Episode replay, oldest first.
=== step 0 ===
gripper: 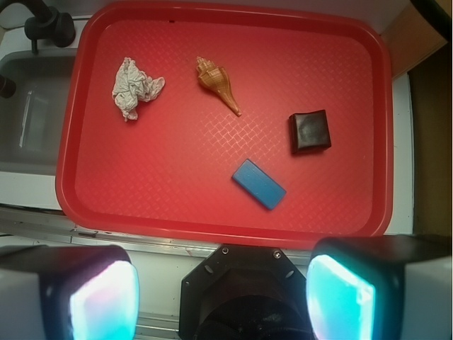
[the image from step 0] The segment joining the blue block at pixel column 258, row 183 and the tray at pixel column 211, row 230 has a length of 8.1cm.
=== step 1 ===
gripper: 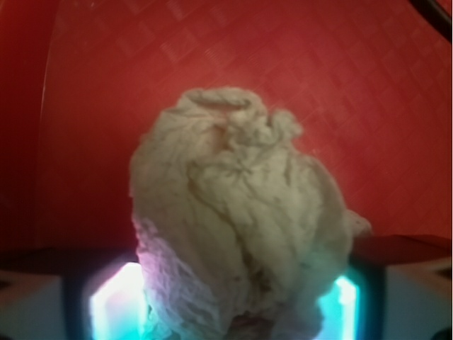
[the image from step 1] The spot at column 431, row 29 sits 8.0cm from the camera.
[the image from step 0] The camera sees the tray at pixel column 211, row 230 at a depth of 28.7cm.
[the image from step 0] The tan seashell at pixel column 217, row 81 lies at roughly 28.6cm from the camera.
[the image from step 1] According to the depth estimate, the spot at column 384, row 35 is 7.8cm from the camera.
